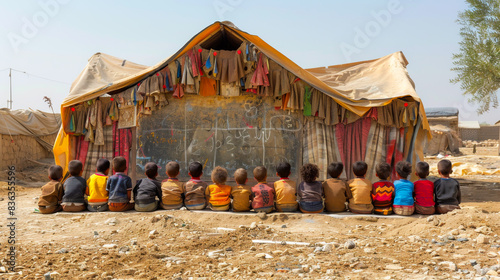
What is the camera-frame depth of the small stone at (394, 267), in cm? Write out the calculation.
Edges: (385, 266), (403, 267)
Physical span across the view ~ 15.4 cm
Span in the image = sqrt((403 - 385)**2 + (267 - 266)**2) = 18 px
Focal length ~ 410 px
Depth = focal length * physical span / span in the image = 410 * 15.4 / 18 = 350.8 cm
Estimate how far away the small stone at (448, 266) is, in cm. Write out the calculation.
Edges: (440, 262), (456, 269)
Physical span across the view ~ 15.5 cm
Span in the image = sqrt((456 - 440)**2 + (269 - 262)**2) = 17 px
Depth = focal length * physical span / span in the image = 410 * 15.5 / 17 = 373.8 cm
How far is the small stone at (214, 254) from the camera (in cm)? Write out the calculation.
Edges: (207, 255), (223, 251)
Physical span across the view ~ 16.6 cm
Span in the image = sqrt((223 - 207)**2 + (255 - 251)**2) = 16 px
Depth = focal length * physical span / span in the image = 410 * 16.6 / 16 = 425.4 cm
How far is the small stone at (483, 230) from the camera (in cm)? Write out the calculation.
Edges: (474, 230), (491, 230)
Physical span across the view ~ 18.7 cm
Span in the image = 491 - 474 = 17 px
Depth = focal length * physical span / span in the image = 410 * 18.7 / 17 = 451.0 cm
